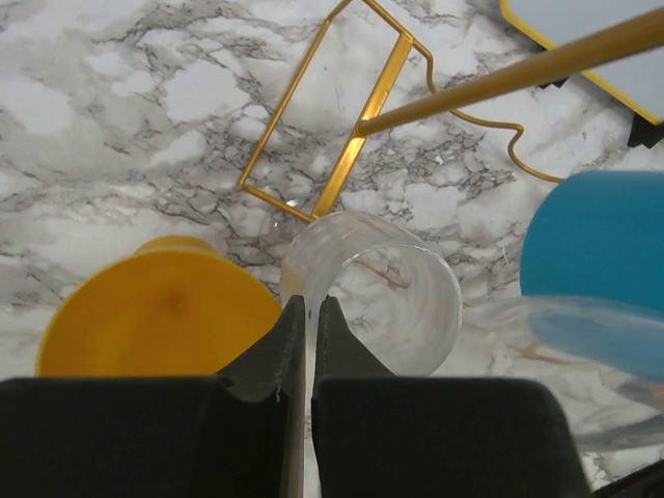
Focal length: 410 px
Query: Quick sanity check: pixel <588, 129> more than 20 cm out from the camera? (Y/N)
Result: Y
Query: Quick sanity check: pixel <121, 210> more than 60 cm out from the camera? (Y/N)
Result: N
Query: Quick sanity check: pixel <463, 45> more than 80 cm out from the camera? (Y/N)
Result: N
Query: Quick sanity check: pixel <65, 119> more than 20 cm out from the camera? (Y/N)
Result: Y
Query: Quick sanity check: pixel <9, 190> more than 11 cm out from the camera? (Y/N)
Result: Y
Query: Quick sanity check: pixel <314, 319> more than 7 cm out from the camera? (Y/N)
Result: Y
